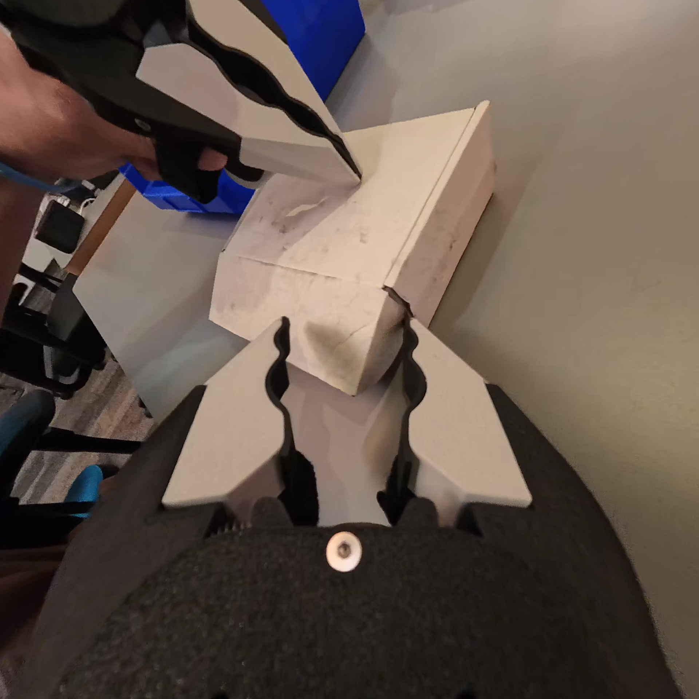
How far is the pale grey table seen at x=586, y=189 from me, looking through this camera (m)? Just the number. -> 0.156
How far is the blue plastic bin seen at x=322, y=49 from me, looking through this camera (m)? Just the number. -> 0.310
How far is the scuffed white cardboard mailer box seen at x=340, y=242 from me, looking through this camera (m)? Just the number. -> 0.159
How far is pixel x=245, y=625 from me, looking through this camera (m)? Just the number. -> 0.042
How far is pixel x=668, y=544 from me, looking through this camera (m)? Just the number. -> 0.100
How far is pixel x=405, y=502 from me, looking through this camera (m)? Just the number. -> 0.145
